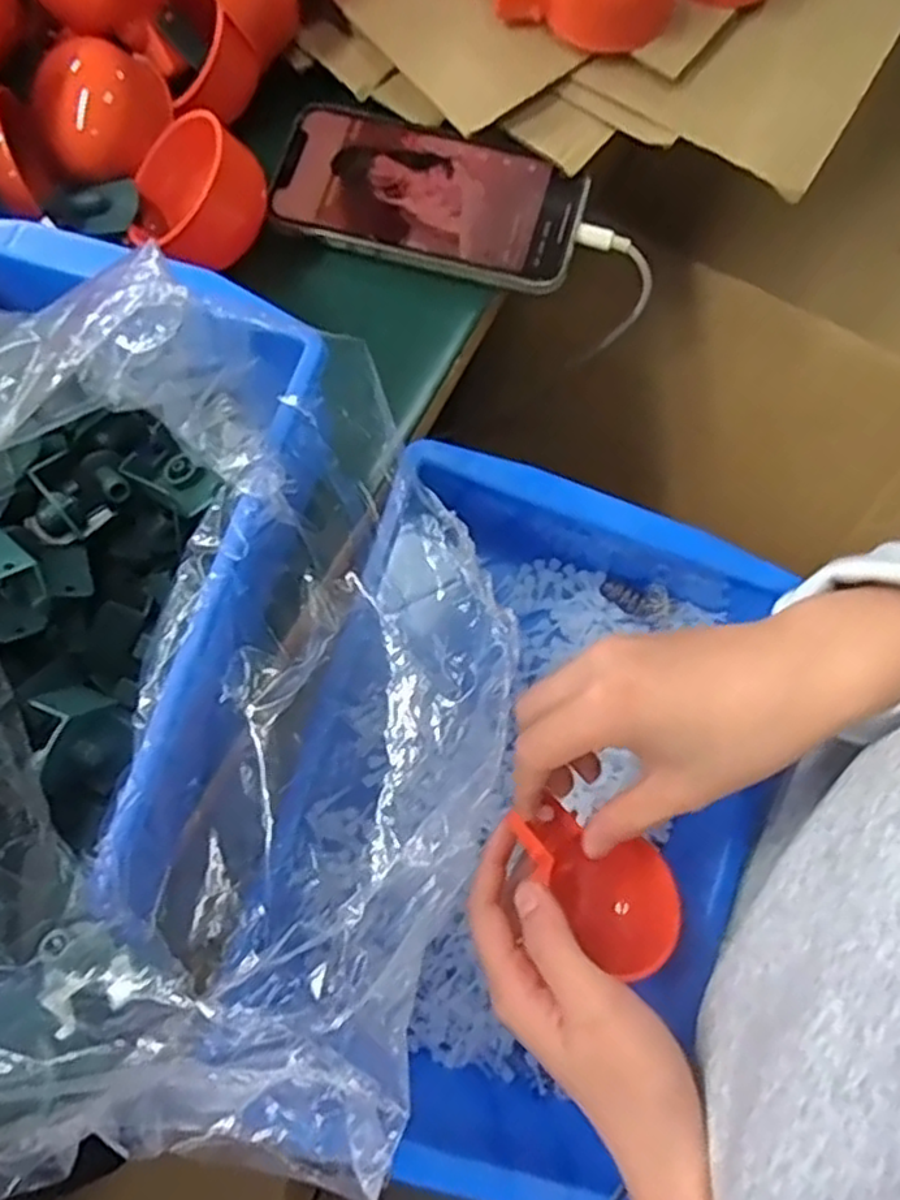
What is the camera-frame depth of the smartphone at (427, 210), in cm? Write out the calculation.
Edge pixels: (280, 161), (574, 239)
Physical size parallel to the image plane ~ 14.5 cm
Size in the image = sqrt((574 - 280)**2 + (239 - 161)**2) = 304 px
Focal length ~ 820 px
Distance from the camera = focal length * physical size / size in the image = 820 * 14.5 / 304 = 39.1 cm
